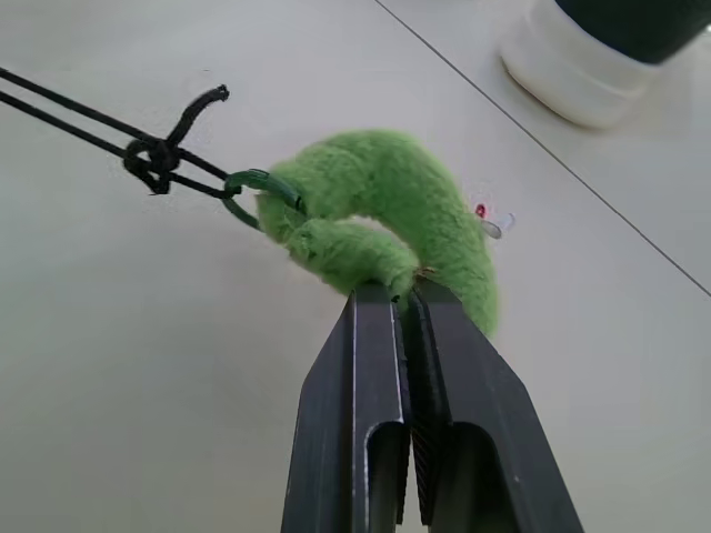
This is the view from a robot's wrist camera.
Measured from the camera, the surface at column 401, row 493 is six centimetres away.
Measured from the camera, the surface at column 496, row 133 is twenty-five centimetres away.
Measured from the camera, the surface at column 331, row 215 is eleven centimetres away.
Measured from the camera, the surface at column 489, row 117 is twenty-five centimetres away.
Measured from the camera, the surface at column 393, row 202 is eleven centimetres away.
